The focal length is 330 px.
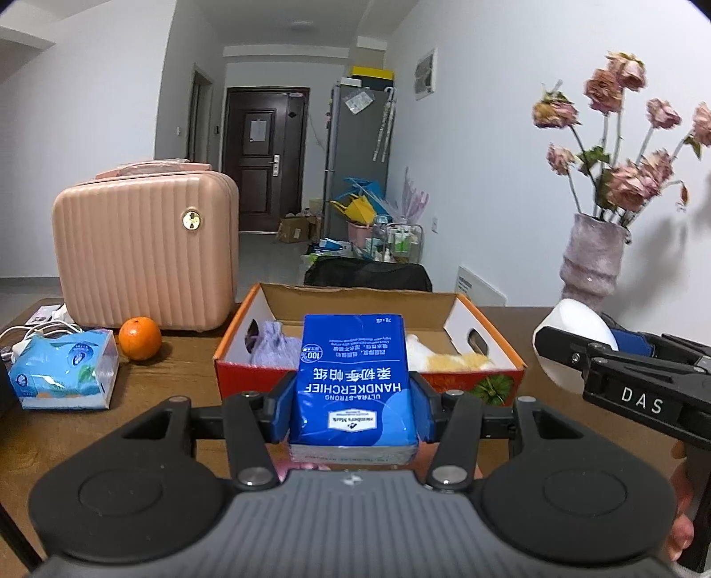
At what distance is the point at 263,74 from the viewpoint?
12.051ft

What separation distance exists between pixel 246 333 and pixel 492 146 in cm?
133.0

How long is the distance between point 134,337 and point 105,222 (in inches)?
6.65

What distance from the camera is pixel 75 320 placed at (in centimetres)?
39.9

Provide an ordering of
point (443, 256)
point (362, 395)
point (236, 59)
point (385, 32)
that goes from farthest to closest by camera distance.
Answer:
point (236, 59)
point (385, 32)
point (443, 256)
point (362, 395)

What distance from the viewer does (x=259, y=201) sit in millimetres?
4457

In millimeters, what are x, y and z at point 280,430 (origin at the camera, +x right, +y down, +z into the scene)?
(-25, 45, 104)

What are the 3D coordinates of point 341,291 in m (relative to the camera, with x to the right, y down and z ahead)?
(-0.019, -0.009, 0.510)

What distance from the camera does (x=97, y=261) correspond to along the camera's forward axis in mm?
377

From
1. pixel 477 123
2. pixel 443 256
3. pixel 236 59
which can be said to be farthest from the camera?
pixel 236 59

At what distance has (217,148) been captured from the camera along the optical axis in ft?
12.777

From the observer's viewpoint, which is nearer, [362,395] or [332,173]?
[362,395]

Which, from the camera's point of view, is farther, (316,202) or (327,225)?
(316,202)

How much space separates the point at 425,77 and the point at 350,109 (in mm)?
932

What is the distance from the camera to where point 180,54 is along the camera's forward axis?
204.5 cm

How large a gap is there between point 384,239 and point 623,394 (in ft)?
6.690

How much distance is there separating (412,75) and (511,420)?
107.13 inches

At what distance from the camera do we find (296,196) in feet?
14.861

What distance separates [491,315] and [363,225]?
207.8 centimetres

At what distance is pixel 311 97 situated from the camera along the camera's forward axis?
3950 mm

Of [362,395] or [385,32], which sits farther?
[385,32]

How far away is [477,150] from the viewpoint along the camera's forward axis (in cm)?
137.8

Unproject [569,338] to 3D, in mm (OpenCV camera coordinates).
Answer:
(120, 23, 156)
